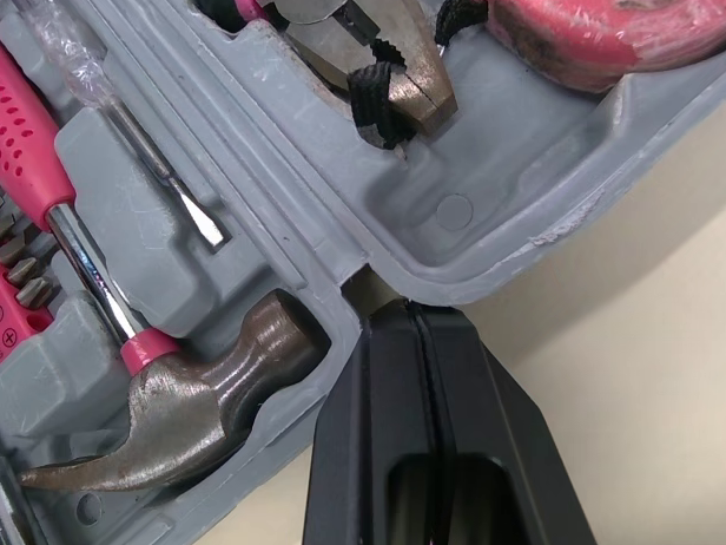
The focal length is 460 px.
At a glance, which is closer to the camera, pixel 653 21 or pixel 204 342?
pixel 653 21

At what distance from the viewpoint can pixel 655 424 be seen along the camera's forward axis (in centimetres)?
9.2

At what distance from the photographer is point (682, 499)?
0.294 feet

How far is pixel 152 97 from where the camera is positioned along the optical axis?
0.115m

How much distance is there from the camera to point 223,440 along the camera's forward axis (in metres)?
0.096

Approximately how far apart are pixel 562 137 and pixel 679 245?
1.31 inches

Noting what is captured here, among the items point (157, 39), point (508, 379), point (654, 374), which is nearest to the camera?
point (508, 379)

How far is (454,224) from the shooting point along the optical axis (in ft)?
0.333

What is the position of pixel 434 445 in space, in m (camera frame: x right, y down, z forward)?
(0.009, 0.023, 0.060)

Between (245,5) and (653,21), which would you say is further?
(245,5)

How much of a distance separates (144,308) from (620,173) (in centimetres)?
10.4

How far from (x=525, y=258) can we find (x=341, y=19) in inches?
2.62

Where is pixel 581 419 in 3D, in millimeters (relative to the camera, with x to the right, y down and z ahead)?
(45, 30, 95)

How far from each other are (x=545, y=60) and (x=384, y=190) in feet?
0.138

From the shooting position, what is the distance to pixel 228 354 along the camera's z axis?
103mm

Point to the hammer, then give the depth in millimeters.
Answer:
[185,398], 100 millimeters

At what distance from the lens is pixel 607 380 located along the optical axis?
9.5 centimetres

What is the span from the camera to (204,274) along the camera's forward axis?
0.359 feet
